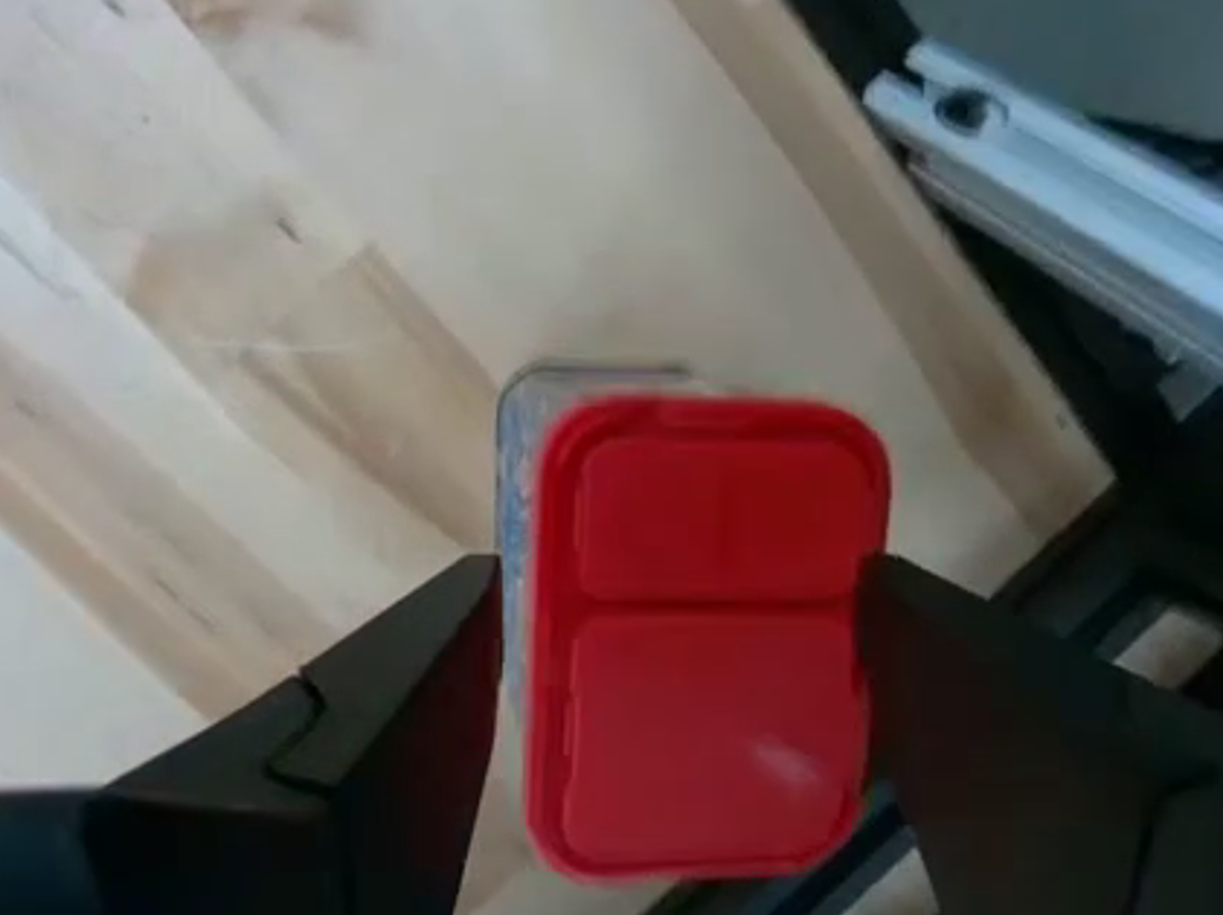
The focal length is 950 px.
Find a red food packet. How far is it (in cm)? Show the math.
Pixel: (707, 637)
Edges: (694, 879), (712, 395)
Size in the image = √((712 − 694)² + (879 − 395)²) = 484 px
Actual size ≈ 6.6 cm
Depth = focal length × actual size / size in the image = 950 × 6.6 / 484 = 13.0 cm
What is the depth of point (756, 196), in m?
0.198
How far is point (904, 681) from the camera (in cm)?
9.3
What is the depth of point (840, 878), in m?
0.201
